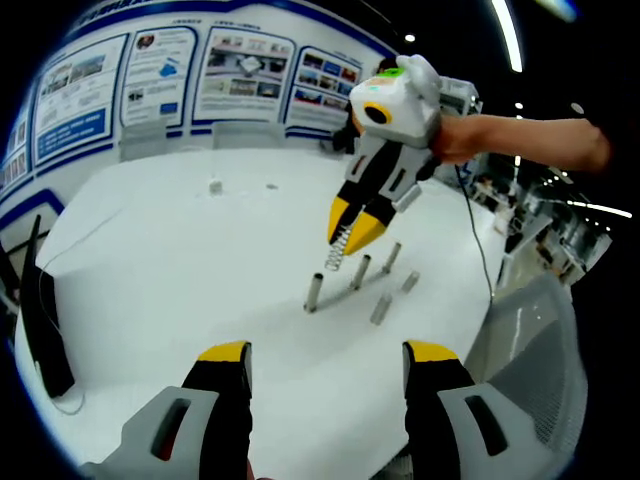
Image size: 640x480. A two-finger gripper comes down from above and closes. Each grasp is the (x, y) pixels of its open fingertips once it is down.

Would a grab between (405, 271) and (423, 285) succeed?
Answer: Yes

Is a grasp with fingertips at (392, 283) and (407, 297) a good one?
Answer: No

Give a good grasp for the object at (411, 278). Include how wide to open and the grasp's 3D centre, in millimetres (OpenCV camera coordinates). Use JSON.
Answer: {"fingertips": [[402, 275], [420, 288]], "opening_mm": 39, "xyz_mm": [155, 64, 346]}

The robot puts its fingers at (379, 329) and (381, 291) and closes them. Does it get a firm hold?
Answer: Yes

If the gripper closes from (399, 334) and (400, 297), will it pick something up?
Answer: No

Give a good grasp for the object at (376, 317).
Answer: [[368, 303], [393, 316]]

